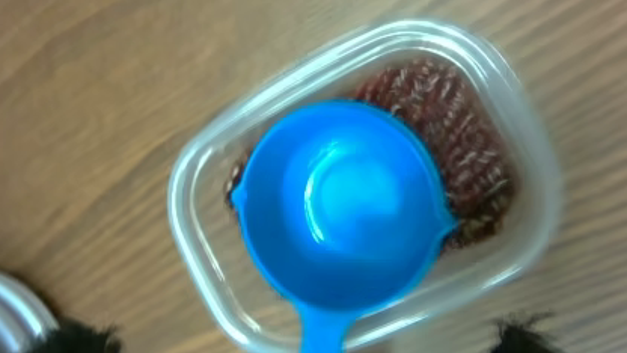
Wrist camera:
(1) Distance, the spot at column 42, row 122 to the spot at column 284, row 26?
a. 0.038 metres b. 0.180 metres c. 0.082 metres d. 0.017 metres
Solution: b
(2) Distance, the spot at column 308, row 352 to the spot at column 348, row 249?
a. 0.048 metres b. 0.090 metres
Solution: a
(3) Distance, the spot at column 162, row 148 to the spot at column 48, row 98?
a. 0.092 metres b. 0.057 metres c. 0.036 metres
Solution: a
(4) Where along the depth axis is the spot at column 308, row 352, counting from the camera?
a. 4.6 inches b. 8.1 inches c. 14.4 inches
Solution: b
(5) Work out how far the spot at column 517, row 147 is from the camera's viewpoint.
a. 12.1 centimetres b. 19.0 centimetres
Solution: b
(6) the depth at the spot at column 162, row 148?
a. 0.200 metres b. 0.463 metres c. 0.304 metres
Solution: c
